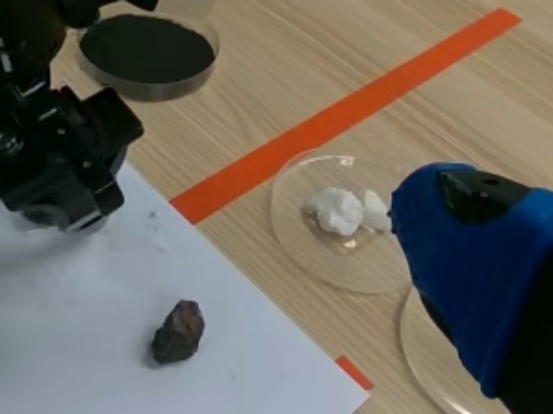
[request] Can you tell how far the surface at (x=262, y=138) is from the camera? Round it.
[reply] The surface at (x=262, y=138) sits about 42cm away.
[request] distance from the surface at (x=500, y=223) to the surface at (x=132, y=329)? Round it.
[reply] Roughly 26cm in a straight line.
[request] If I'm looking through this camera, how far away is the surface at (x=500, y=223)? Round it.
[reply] 9cm.
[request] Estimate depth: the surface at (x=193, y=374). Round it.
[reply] Around 32cm.
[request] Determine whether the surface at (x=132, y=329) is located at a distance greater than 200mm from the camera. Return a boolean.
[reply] True
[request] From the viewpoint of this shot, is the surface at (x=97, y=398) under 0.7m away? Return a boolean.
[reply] True
